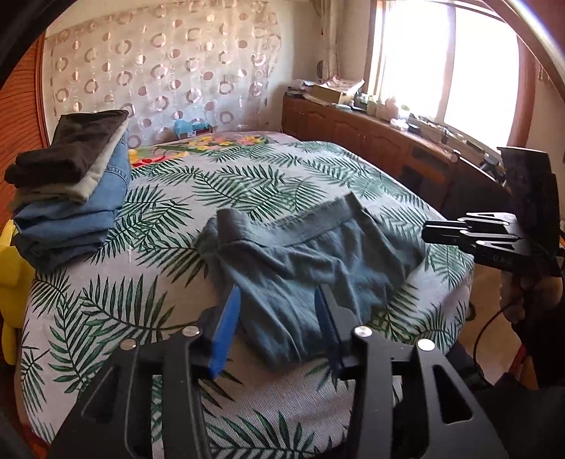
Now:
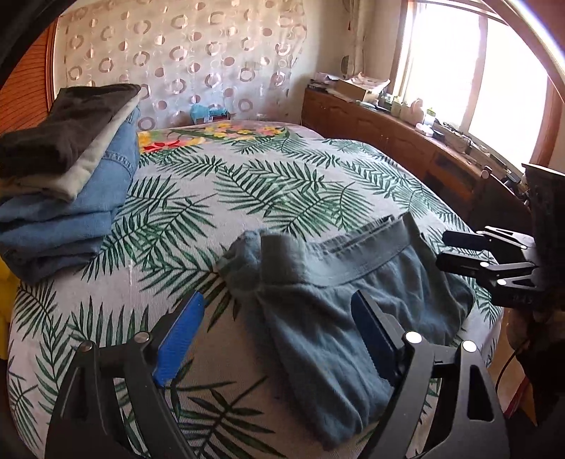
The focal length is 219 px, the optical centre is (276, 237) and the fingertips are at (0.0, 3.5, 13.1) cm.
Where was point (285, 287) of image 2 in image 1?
[232, 243]
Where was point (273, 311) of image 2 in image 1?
[226, 262]
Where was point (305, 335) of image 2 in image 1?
[252, 279]
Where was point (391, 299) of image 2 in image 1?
[328, 258]
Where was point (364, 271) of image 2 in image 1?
[305, 237]
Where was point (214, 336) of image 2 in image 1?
[189, 290]
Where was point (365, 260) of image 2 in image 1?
[306, 230]
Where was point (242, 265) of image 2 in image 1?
[207, 237]
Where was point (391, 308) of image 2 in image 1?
[326, 264]
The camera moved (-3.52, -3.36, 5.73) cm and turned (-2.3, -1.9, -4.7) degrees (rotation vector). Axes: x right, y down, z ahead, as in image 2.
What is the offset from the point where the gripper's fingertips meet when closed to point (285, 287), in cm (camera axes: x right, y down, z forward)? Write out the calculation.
Match in image 1: (232, 243)
Lens distortion: small
With the camera's turn undone = (232, 243) rotated by (2.3, 1.9, 4.7) degrees = (240, 231)
Disparity in y = 231 - 287 = -56 px
Pixels from centre = 231 - 237 = -6 px
Depth = (focal length * move down - pixels from centre * move ahead) / disparity = (219 * (-3.36) - (-6) * 5.73) / (-56) = (-735.84 - (-34.38)) / (-56) = -701.46 / (-56) = 12.5 cm
Right of the camera = (x - centre x) * depth / focal length = (285 - 276) * 12.5 / 219 = 0.5 cm
Down from the camera = (y - centre y) * depth / focal length = (287 - 237) * 12.5 / 219 = 2.9 cm
Offset = (right, down, depth) - fingertips = (0.5, 2.9, 12.5) - (0.0, 3.5, 13.1) = (0.5, -0.6, -0.6) cm
Would the fingertips close on that exact spot? yes
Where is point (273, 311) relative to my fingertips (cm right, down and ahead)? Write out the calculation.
Match in image 1: (226, 262)
Lens distortion: small
With the camera's turn undone = (226, 262) rotated by (2.3, 1.9, 4.7) degrees = (232, 249)
Disparity in y = 249 - 311 = -62 px
Pixels from centre = 249 - 237 = 12 px
Depth = (focal length * move down - pixels from centre * move ahead) / disparity = (219 * (-3.36) - 12 * 5.73) / (-62) = (-735.84 - 68.76) / (-62) = -804.6 / (-62) = 13.0 cm
Right of the camera ~ -0.2 cm
Down from the camera ~ 4.6 cm
Offset = (right, down, depth) - fingertips = (-0.2, 4.6, 13.0) - (0.0, 3.5, 13.1) = (-0.2, 1.1, -0.1) cm
Would the fingertips close on that exact spot? maybe
